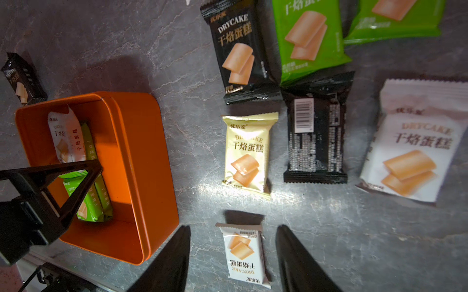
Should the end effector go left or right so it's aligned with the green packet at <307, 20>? right
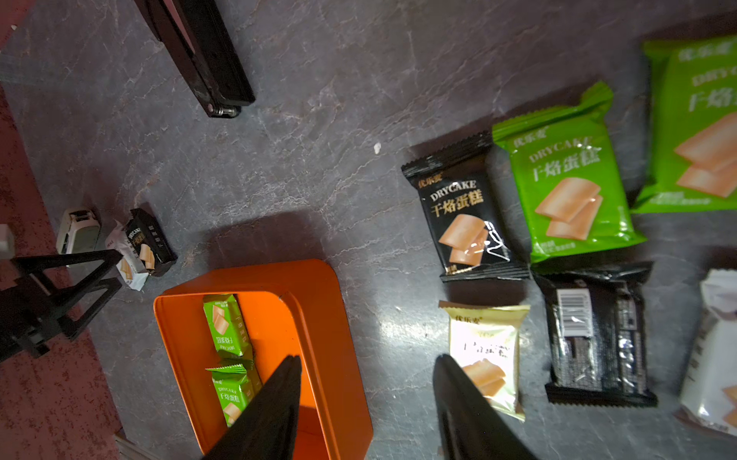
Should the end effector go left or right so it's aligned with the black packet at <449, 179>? right
